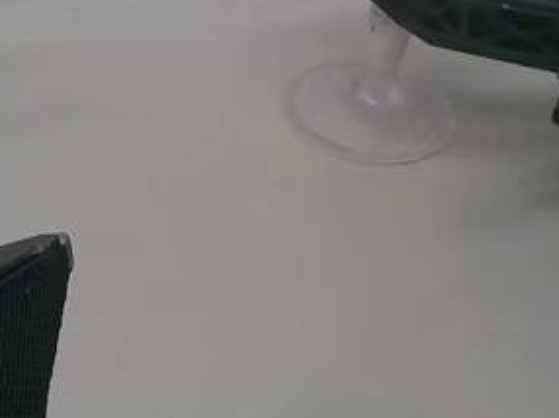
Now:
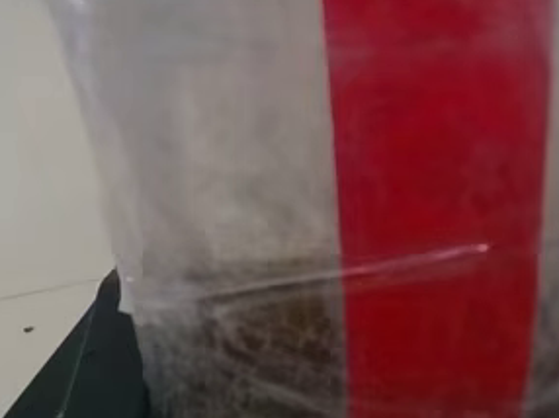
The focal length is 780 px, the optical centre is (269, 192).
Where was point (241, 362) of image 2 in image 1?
out of view
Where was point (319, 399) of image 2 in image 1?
out of view
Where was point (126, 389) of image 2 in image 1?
on the gripper
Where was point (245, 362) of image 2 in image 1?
out of view
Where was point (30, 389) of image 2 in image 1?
on the gripper
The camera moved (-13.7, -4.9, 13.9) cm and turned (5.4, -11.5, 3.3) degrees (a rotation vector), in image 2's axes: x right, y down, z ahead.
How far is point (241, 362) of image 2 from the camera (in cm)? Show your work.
Same point in image 1: out of view, so can't triangulate
Estimated depth: about 6.1 cm
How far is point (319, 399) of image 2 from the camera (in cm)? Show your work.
Same point in image 1: out of view, so can't triangulate
Estimated depth: about 6.0 cm
